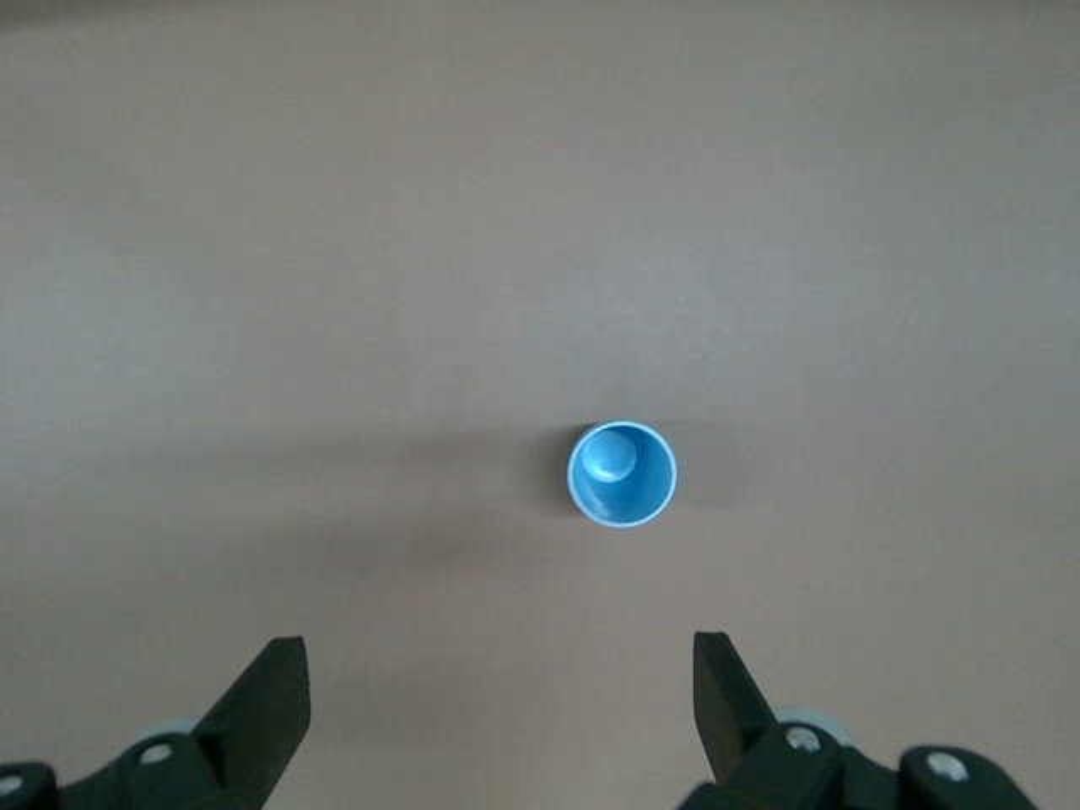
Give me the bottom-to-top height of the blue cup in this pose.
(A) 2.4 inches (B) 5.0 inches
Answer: (A)
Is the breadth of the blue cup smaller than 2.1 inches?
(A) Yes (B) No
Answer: (B)
